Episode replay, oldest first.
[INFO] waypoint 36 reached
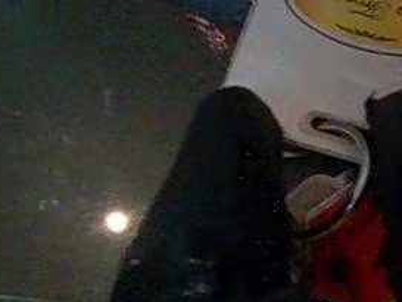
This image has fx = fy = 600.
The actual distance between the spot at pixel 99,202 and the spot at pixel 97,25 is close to 4.0 cm.
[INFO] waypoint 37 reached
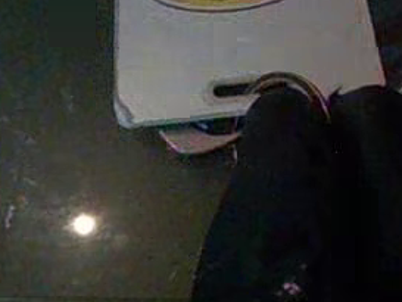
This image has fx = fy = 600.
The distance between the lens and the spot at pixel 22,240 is 12.2 cm.
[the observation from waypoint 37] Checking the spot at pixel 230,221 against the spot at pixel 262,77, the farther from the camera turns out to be the spot at pixel 262,77.
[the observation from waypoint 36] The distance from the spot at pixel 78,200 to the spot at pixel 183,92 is 2.9 cm.
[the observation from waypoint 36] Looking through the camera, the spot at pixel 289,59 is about 11.8 cm away.
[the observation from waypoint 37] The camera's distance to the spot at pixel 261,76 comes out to 11.8 cm.
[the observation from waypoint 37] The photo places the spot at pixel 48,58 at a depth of 13.4 cm.
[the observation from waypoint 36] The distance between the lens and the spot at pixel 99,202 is 11.5 cm.
